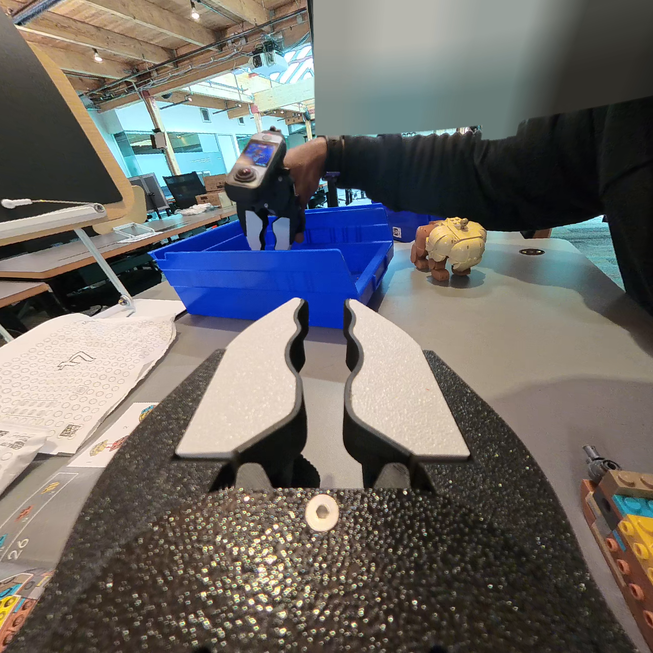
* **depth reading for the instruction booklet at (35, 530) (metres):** 0.165
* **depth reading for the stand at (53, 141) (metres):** 0.376
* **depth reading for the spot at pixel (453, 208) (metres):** 0.391
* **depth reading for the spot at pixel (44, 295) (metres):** 1.485
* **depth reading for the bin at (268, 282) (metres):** 0.325
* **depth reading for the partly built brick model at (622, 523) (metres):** 0.117
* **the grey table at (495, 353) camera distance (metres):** 0.260
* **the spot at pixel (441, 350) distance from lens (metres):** 0.275
